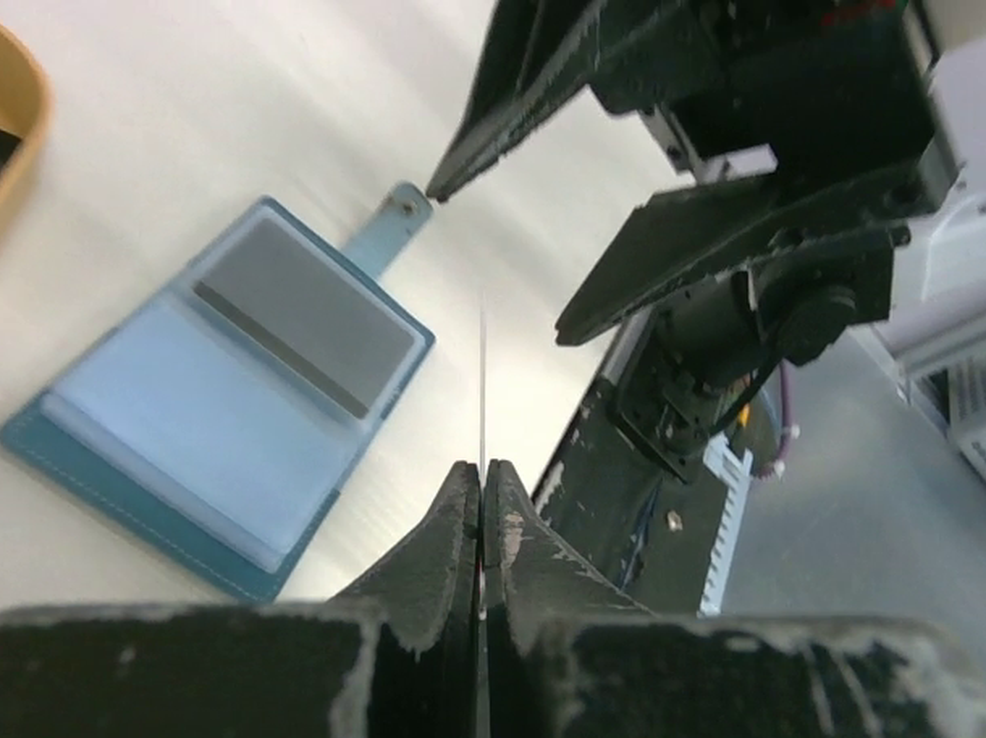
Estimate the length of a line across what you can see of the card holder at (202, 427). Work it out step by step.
True span ~ 9.9 cm
Edges: (128, 318), (353, 465)
Apparent span = sqrt((353 - 128)**2 + (465 - 318)**2) = 269 px
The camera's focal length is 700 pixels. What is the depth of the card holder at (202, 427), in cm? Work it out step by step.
Distance from the camera = focal length * true span / apparent span = 700 * 9.9 / 269 = 25.8 cm
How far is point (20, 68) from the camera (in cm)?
23.8
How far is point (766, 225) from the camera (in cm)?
21.8
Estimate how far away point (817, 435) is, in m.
0.547
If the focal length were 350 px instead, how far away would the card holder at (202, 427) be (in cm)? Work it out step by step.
Distance from the camera = focal length * true span / apparent span = 350 * 9.9 / 269 = 12.9 cm
